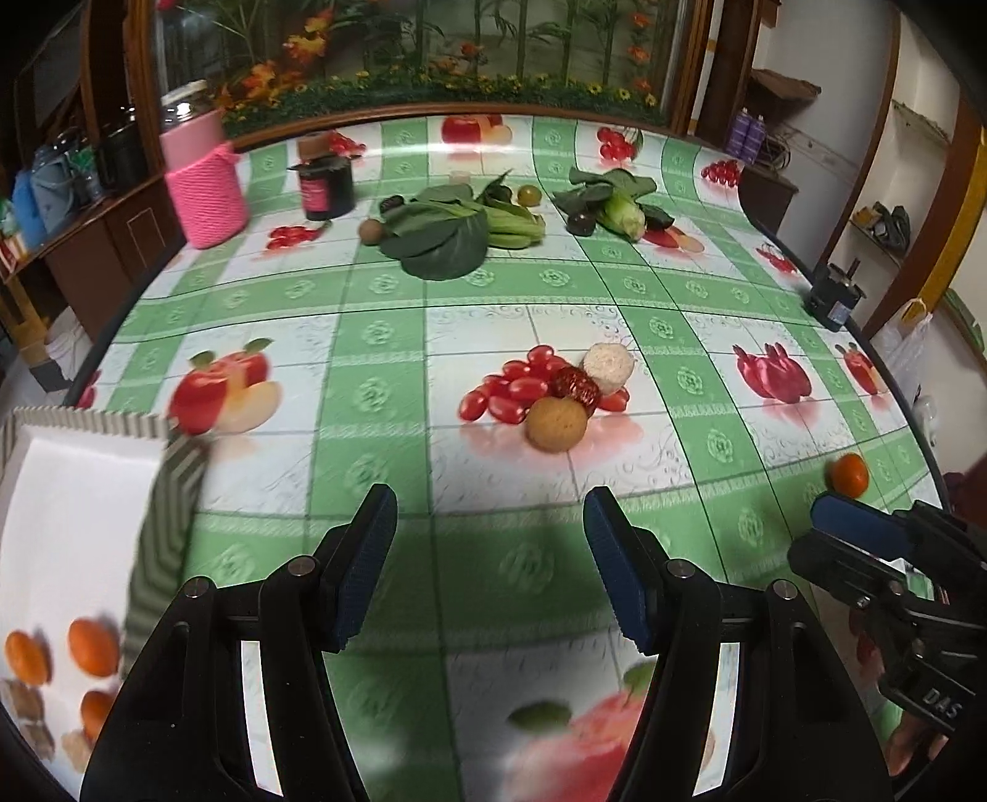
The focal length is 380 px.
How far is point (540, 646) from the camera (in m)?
0.13
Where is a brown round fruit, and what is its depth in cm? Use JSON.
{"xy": [557, 424], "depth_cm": 16.8}
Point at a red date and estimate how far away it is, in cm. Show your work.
Position in the image: (574, 383)
Edges: (553, 376), (601, 399)
Size in pixels = sqrt((601 - 553)^2 + (399 - 376)^2) = 53 px
True size: about 2.8 cm
Depth = focal length * true size / size in pixels = 380 * 2.8 / 53 = 20.1 cm
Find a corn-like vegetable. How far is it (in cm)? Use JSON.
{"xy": [623, 213], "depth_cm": 31.6}
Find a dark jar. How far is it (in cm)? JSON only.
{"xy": [327, 186], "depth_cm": 30.2}
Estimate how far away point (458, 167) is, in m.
0.41
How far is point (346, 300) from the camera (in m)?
0.25
